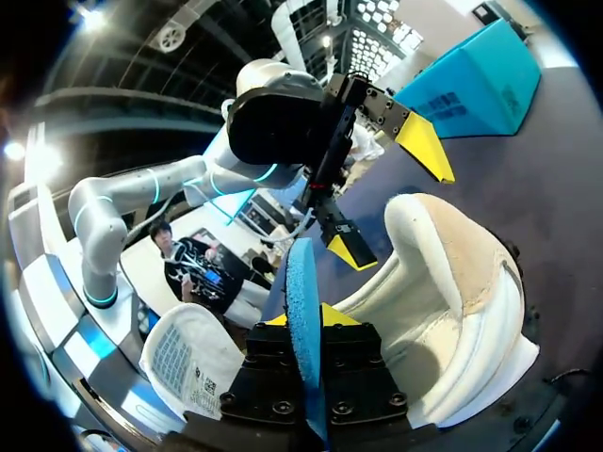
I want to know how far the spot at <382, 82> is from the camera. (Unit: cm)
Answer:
It's about 512.4 centimetres away.
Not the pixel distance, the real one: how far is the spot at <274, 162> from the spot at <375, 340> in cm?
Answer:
Roughly 16.0 centimetres.
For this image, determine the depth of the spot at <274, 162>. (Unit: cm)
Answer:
The depth is 17.1 centimetres.
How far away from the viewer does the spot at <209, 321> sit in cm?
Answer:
Close to 9.8 centimetres.
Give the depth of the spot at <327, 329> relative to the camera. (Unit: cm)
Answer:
7.9 centimetres.
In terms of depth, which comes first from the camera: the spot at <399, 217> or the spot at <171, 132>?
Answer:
The spot at <399, 217> is closest.
